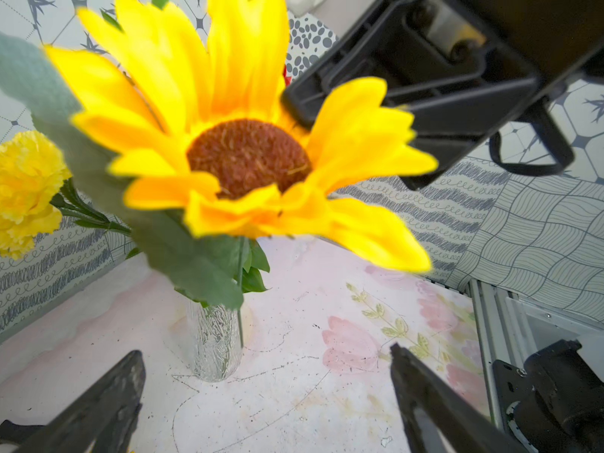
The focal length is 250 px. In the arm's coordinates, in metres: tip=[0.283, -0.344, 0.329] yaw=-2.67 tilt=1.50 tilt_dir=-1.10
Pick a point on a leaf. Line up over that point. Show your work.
Leaf: at (254, 276)
Spot straight below the gripper: (268, 364)
Error right in the image ≈ -0.011 m
Error up in the image ≈ 0.156 m
Image right, in the arm's axes = (cos(yaw), sin(yaw)) = (cos(-2.67), sin(-2.67)) = (-0.891, -0.454)
Image up, in the arm's axes = (-sin(yaw), cos(yaw)) = (0.454, -0.891)
Move = error right · image right + error up · image up = -0.011 · (-0.891, -0.454) + 0.156 · (0.454, -0.891) = (0.081, -0.134) m
Target = tip + move = (0.283, -0.344) + (0.081, -0.134) = (0.364, -0.478) m
Length of the move = √(0.081² + (-0.134)²) = 0.157 m
Lined up to begin with (within 0.02 m)? 0.157 ≥ 0.02, so no
